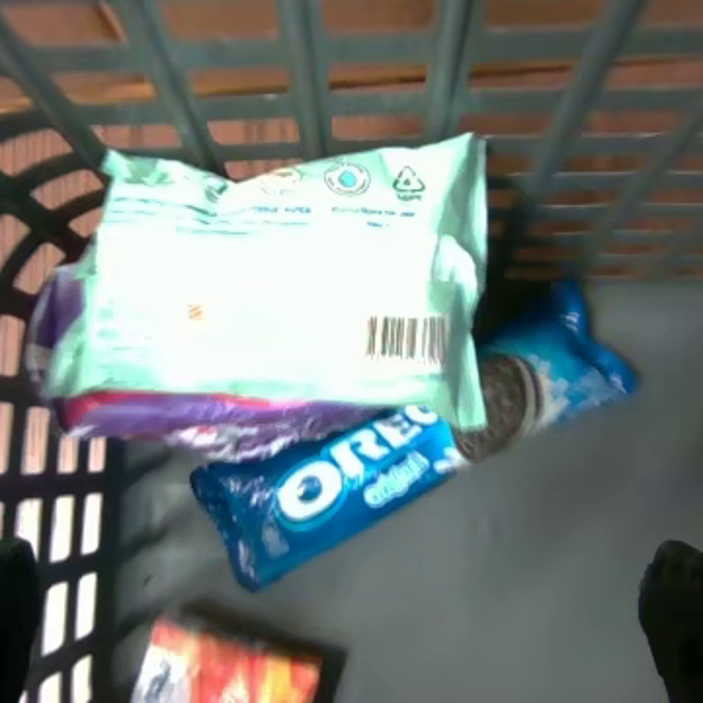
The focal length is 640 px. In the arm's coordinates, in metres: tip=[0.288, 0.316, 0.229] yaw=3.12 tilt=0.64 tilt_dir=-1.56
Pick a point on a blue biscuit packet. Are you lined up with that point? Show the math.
Blue biscuit packet: at (289, 504)
Going straight down, the gripper lands at: (344, 509)
Offset right in the image: about -0.023 m
Offset up in the image: about 0.002 m
Image right, in the arm's axes = (cos(yaw), sin(yaw)) = (cos(3.12), sin(3.12)) = (-1.000, 0.022)
Image up, in the arm's axes = (-sin(yaw), cos(yaw)) = (-0.022, -1.000)
Move = offset right * image right + offset up * image up = -0.023 * (-1.000, 0.022) + 0.002 * (-0.022, -1.000) = (0.023, -0.003) m
Target = tip + move = (0.288, 0.316) + (0.023, -0.003) = (0.311, 0.313) m
Length of the move = sqrt(0.023^2 + (-0.003)^2) = 0.023 m
Lined up (within 0.02 m)? 0.023 >= 0.02, so no
